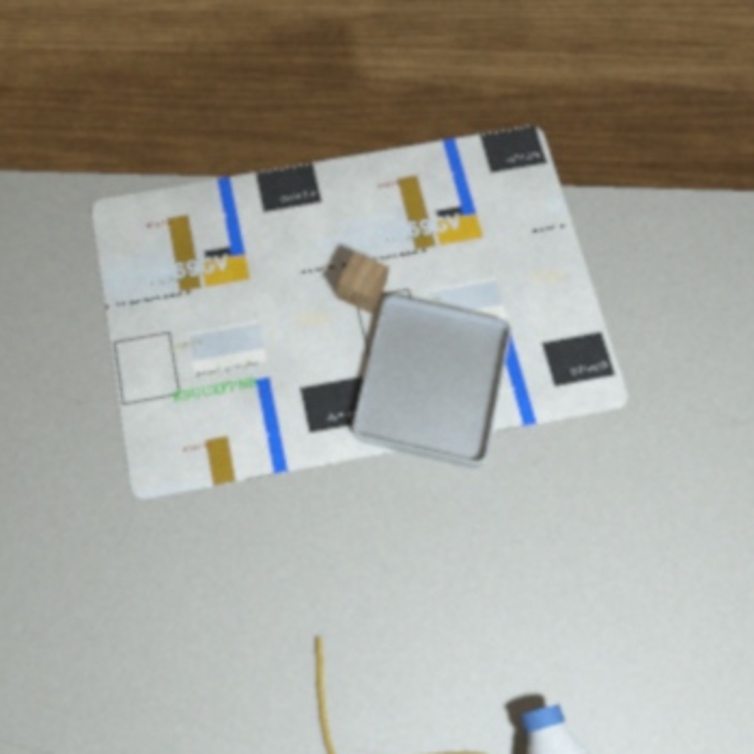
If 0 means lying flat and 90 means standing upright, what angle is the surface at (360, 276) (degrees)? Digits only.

1

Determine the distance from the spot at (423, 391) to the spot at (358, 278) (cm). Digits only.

10.7

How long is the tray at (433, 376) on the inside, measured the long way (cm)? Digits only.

12.4

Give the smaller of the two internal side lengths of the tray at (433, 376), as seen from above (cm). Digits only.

10.6

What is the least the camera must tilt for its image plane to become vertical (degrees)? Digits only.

70

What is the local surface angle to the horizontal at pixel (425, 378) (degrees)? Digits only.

0

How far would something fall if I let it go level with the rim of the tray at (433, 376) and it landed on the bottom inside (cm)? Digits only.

1.4

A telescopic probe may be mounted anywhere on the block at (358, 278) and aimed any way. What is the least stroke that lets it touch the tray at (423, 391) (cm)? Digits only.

0.6

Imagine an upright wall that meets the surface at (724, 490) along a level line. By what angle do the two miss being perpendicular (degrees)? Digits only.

0

